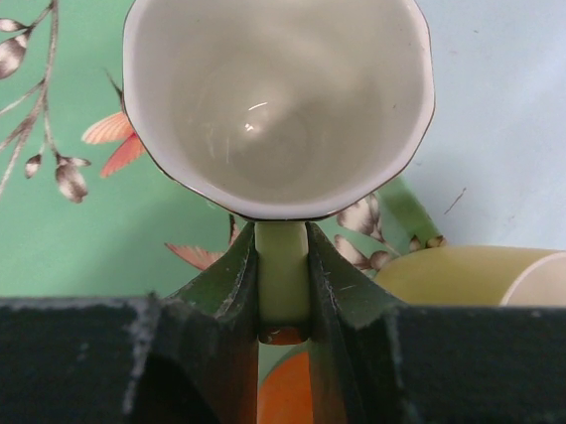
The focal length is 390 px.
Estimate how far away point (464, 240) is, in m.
0.26
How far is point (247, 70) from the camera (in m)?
0.14
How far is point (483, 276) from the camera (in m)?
0.15
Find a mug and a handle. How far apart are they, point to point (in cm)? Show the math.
Mug: pixel (279, 71), depth: about 14.2 cm
Handle: pixel (281, 240), depth: about 11.7 cm
Offset in the image plane: about 5.8 cm
Depth offset = 14.2 - 11.7 = 2.5 cm
Total distance = sqrt(offset in the image plane^2 + depth offset^2) = sqrt(5.8^2 + 2.5^2) = 6.3 cm
